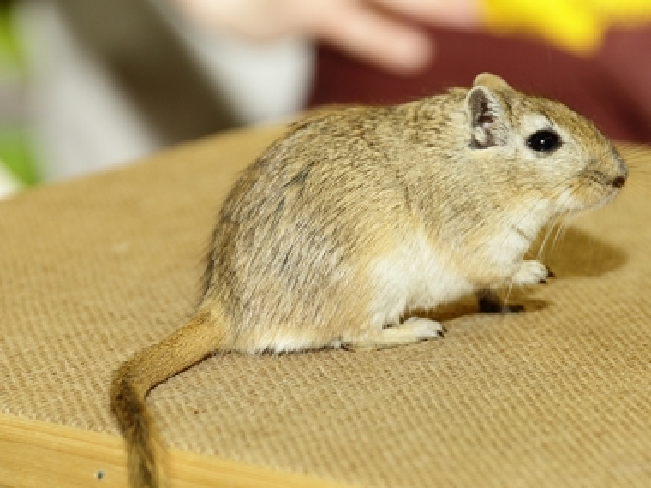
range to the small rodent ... 40.7 centimetres
